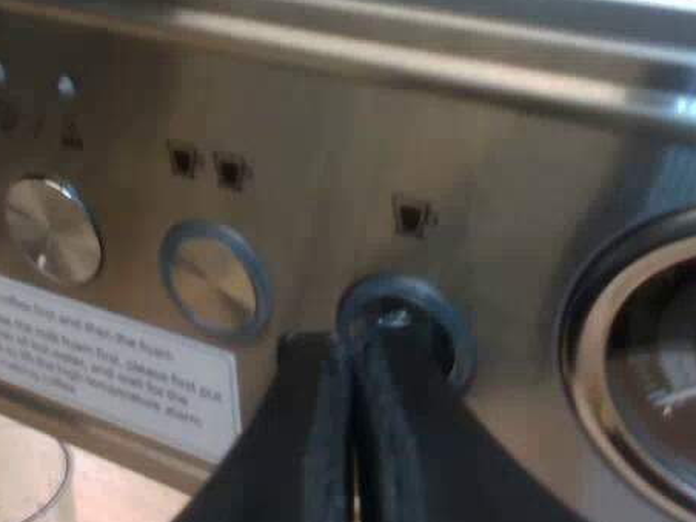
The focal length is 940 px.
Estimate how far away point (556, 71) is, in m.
0.10
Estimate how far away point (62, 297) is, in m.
0.16
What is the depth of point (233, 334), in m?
0.14
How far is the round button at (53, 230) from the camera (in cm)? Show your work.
Actual size ≈ 1.9 cm
Edge pixels: (27, 178), (80, 284)
Size in pixels = sqrt((80 - 27)^2 + (284 - 178)^2) = 119 px
Distance = focal length * actual size / size in pixels = 940 * 1.9 / 119 = 15.0 cm
